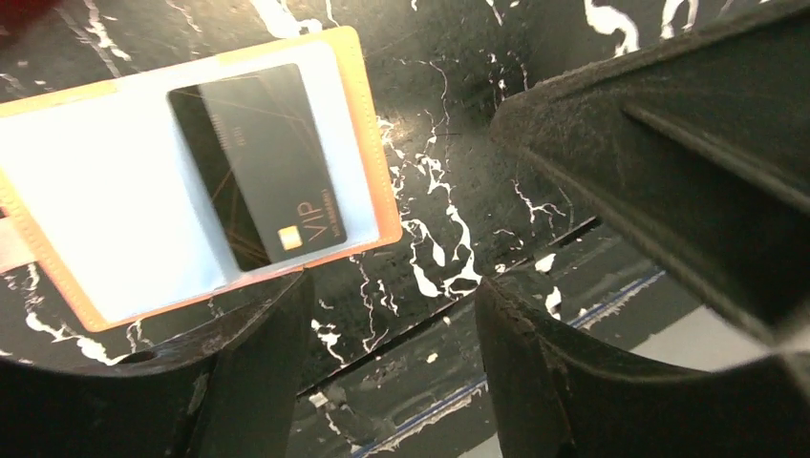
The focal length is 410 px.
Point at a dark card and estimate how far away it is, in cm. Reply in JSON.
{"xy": [245, 119], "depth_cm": 18.0}
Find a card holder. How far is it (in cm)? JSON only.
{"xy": [119, 212], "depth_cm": 17.9}
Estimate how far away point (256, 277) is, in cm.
20.4
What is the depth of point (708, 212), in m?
0.085
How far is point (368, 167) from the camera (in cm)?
20.0
